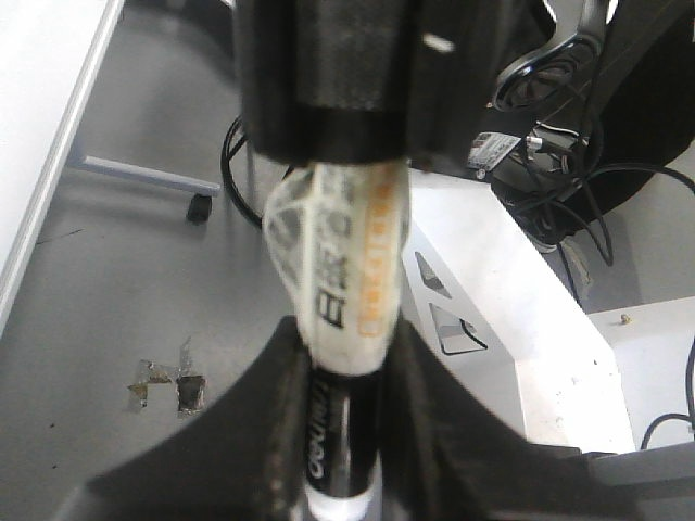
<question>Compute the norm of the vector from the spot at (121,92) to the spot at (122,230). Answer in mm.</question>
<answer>378 millimeters</answer>
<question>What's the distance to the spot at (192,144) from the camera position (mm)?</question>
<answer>1305 millimeters</answer>
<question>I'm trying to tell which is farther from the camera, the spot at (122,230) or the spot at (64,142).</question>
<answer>the spot at (122,230)</answer>
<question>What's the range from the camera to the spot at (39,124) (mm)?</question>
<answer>453 millimeters</answer>
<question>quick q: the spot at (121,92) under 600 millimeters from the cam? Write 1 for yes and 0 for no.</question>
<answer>0</answer>
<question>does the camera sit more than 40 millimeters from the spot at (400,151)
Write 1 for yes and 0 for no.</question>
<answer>1</answer>
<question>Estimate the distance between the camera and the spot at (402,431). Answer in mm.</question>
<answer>89 millimeters</answer>
